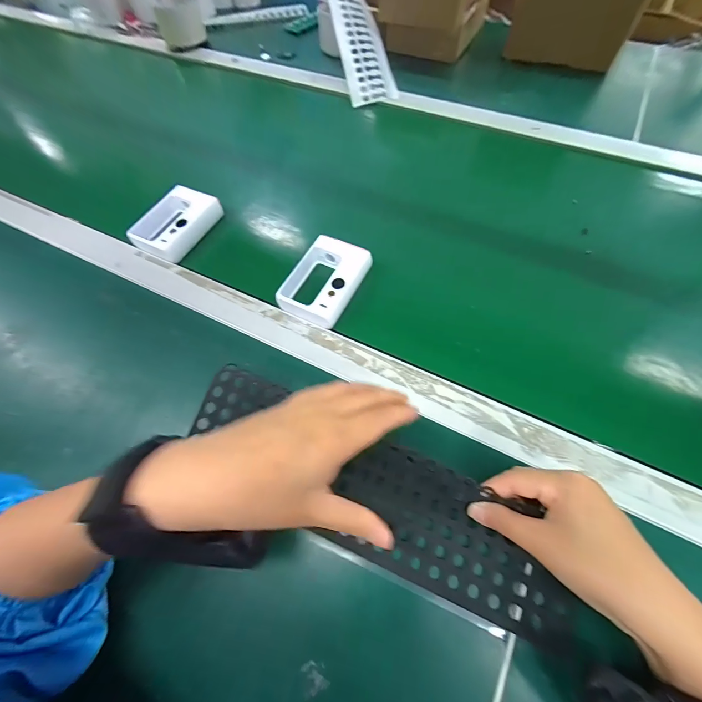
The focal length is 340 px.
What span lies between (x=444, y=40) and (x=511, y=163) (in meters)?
0.26

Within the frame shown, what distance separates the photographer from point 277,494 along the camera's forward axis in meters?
0.17

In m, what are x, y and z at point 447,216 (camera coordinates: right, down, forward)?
(0.226, -0.315, 0.791)

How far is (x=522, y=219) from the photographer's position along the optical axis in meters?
0.70

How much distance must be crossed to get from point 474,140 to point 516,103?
0.475 ft

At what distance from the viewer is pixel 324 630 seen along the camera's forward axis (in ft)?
0.84

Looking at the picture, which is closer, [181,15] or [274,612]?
[274,612]

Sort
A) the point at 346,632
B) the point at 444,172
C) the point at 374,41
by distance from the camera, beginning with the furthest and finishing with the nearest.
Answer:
the point at 444,172, the point at 374,41, the point at 346,632

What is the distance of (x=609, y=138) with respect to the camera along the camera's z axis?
450 millimetres

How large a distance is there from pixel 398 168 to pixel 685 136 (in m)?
0.54

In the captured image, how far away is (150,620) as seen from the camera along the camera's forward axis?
0.746 ft

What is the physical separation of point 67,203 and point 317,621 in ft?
5.62

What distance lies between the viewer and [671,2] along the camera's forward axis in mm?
626

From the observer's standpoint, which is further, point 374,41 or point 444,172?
point 444,172

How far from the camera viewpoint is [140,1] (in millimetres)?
646

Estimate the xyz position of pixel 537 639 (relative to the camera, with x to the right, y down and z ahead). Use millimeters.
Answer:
(123, 191, 223)

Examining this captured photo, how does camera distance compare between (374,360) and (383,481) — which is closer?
(383,481)

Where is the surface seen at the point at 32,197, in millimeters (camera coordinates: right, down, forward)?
(-1118, -540, 1183)

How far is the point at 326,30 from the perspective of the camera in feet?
1.77

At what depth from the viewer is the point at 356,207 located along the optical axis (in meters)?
0.90

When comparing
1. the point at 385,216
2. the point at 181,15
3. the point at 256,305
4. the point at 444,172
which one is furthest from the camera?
the point at 385,216

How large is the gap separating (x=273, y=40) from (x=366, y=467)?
76.1cm

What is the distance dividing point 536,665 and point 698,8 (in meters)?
1.09
